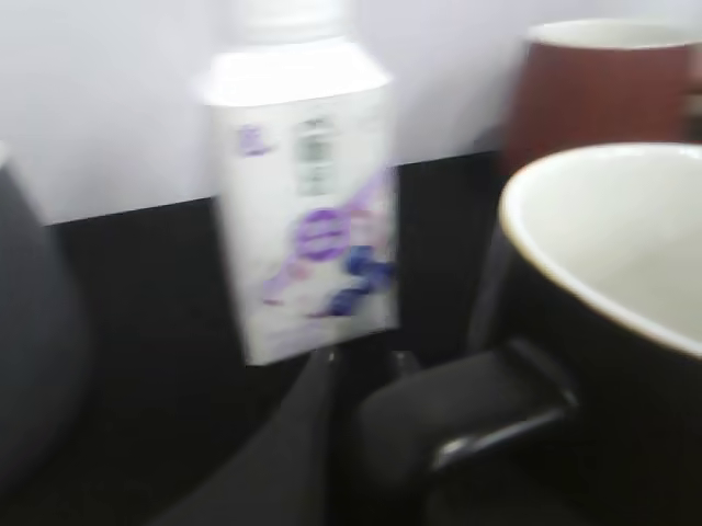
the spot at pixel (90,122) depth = 27.2 centimetres.
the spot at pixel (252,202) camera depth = 15.7 centimetres.
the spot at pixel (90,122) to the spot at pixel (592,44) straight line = 26.7 centimetres.
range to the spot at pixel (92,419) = 16.8 centimetres.
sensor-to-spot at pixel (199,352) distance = 19.2 centimetres.
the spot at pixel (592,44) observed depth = 29.6 centimetres.
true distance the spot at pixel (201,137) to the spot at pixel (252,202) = 15.2 centimetres.
